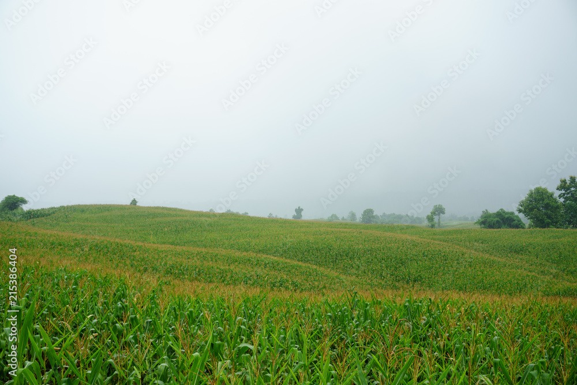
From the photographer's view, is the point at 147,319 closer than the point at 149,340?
No

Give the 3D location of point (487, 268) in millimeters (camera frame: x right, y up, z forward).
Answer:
(15783, -6002, 19438)

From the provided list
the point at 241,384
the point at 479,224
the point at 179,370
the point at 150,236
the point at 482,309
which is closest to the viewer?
the point at 241,384

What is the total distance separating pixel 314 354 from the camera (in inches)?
103

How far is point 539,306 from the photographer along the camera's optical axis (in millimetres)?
6473

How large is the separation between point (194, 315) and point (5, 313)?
239 cm

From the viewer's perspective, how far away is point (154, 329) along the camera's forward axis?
11.7 ft

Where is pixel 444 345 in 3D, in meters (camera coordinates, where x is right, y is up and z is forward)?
(2.32, -2.27, 3.64)

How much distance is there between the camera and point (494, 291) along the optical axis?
50.0ft

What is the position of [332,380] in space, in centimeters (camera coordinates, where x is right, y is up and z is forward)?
(43, -183, 238)

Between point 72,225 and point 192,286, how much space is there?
123ft

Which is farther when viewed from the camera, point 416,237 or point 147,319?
point 416,237

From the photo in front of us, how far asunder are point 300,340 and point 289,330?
31 centimetres

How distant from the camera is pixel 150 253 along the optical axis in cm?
1706

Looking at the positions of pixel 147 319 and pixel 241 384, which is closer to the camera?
pixel 241 384

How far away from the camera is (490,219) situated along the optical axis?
53.9 meters

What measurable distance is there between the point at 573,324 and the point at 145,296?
27.5 ft

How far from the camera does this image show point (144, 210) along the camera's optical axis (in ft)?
157

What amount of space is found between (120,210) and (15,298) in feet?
169

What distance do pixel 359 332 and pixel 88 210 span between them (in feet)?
187

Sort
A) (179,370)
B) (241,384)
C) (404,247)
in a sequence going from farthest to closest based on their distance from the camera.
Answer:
(404,247) → (179,370) → (241,384)

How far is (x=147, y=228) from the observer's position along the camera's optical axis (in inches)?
1358

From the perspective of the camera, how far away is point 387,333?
373cm
